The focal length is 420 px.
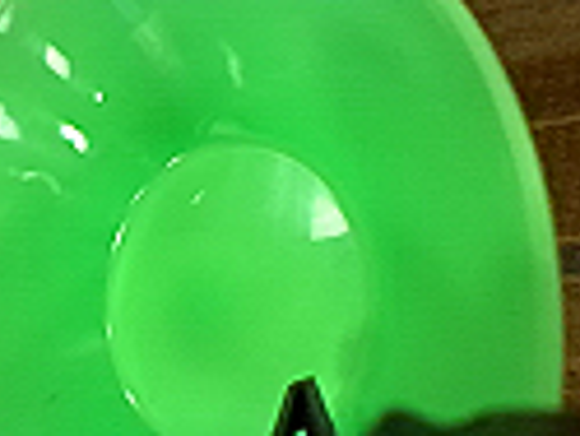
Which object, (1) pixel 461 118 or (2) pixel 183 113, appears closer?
(1) pixel 461 118

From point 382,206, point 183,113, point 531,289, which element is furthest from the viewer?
point 183,113

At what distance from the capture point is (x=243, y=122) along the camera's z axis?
172 mm

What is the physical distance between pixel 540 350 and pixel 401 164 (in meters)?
0.06

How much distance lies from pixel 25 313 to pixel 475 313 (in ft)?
0.60

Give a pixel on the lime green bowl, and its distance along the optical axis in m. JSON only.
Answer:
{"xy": [229, 220], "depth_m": 0.181}

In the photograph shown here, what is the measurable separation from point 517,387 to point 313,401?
4.3 centimetres

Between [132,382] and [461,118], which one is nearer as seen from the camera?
[461,118]

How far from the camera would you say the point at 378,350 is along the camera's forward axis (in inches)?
5.39

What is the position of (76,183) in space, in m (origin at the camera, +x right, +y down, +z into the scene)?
(-0.095, -0.016, 0.185)

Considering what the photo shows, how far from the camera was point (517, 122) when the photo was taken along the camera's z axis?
69mm

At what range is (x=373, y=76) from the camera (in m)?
0.10

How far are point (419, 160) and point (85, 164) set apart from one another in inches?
5.82

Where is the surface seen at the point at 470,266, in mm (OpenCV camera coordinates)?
(37, 10, 87)

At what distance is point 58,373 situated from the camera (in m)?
0.18

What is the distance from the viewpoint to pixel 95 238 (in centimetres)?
19.4

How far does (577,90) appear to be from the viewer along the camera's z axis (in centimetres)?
12.5

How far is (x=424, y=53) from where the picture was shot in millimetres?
82
